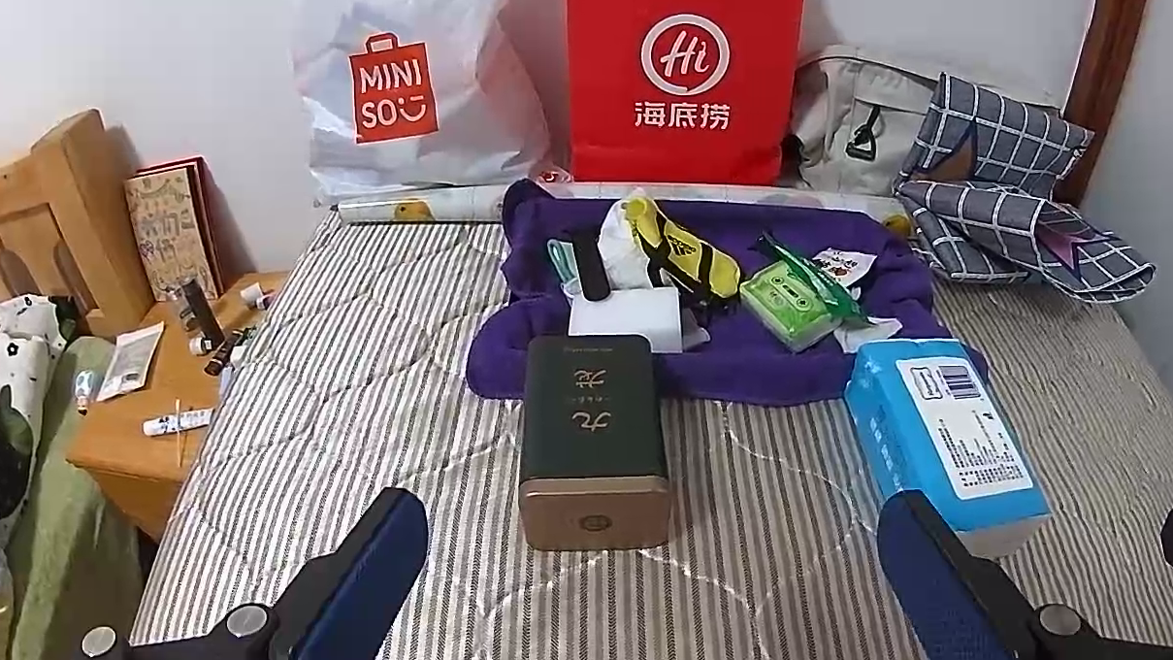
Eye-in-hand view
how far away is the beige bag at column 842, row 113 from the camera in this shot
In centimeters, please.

It's 60.0 cm away.

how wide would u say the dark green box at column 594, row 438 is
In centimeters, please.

7.8 cm, roughly.

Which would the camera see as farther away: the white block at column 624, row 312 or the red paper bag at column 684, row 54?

The red paper bag sits farther back.

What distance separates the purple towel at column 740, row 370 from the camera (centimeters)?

Depth: 41.0 cm.

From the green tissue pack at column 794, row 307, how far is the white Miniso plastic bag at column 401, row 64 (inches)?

roughly 16.0 in

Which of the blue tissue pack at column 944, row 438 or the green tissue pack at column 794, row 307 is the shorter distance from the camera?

I'd say the blue tissue pack.

